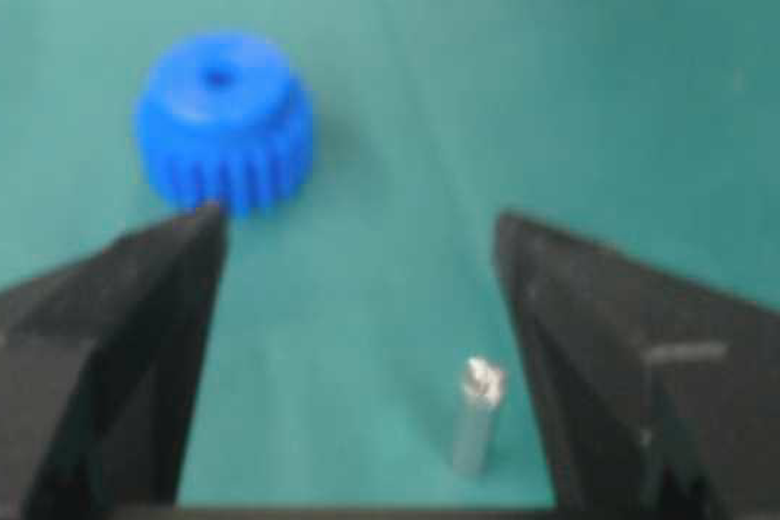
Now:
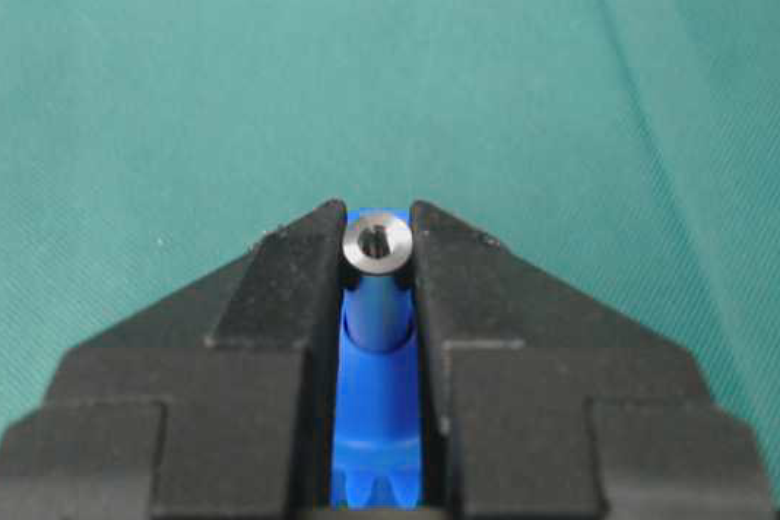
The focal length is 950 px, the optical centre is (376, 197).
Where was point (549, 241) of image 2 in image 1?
[331, 86]
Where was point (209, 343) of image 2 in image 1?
on the gripper
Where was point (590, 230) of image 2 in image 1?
[355, 80]
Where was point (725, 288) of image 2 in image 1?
[432, 102]
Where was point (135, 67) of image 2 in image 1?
[77, 15]
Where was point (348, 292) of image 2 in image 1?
moved
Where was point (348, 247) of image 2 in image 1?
moved
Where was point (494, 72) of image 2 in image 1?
[300, 9]
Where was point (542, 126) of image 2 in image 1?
[329, 33]
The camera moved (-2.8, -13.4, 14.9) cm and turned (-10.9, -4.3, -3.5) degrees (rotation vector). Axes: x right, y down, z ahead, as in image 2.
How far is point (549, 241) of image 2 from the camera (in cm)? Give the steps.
In image 1: (331, 86)
Lens distortion: small
Without the rotation = (331, 86) rotated by (10.9, 4.3, 3.5) degrees = (415, -104)
Shift in y = -104 - 241 = -345 px
Pixels from centre = -104 - 197 = -301 px
Depth = (focal length * move down - pixels from centre * move ahead) / shift = (950 * (-13.4) - (-301) * 14.9) / (-345) = (-12730 - (-4484.9)) / (-345) = -8245.1 / (-345) = 23.9 cm
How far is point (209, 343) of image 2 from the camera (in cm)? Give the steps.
In image 1: it moves with the camera, so can't triangulate
Depth ~ 9.5 cm
